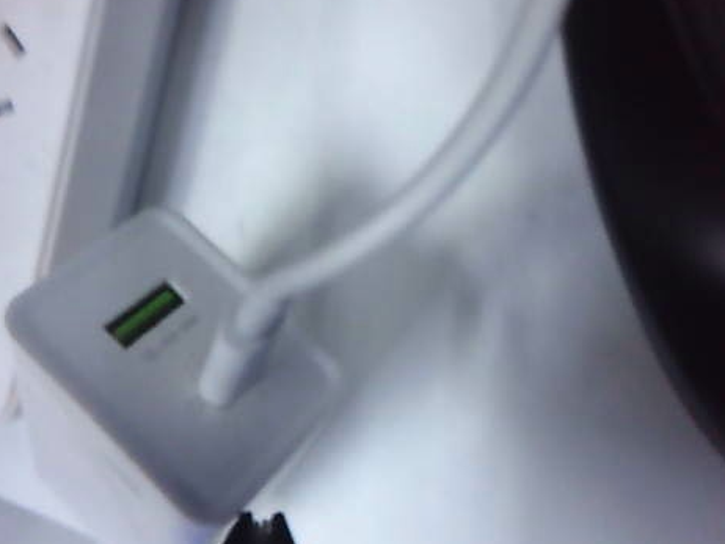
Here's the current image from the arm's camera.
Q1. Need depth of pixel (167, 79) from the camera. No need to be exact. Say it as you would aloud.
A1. Sixteen centimetres

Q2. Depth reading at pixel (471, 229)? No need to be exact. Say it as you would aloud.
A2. Fourteen centimetres

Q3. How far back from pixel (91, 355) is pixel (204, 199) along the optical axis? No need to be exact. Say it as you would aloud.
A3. Six centimetres

